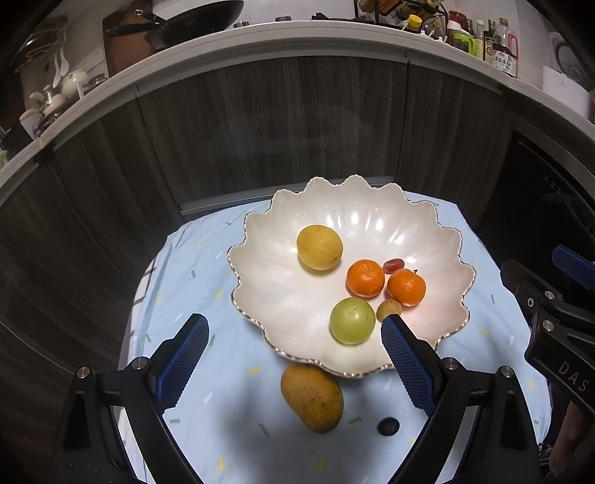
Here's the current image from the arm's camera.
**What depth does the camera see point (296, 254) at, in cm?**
31cm

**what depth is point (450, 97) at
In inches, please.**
14in

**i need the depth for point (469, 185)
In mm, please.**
560mm

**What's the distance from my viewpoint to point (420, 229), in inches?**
11in

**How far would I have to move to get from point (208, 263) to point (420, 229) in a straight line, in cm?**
31cm

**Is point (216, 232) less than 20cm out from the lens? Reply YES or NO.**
NO

